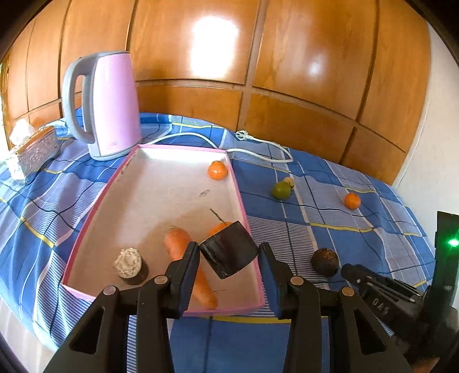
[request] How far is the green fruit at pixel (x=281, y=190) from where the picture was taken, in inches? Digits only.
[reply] 11.6
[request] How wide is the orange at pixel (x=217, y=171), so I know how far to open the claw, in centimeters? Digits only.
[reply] 3.3
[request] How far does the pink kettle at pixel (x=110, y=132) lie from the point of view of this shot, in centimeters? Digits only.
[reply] 28.9
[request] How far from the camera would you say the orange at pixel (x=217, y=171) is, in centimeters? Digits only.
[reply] 29.5
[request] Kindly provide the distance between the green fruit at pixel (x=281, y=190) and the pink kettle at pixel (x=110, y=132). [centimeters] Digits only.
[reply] 35.8
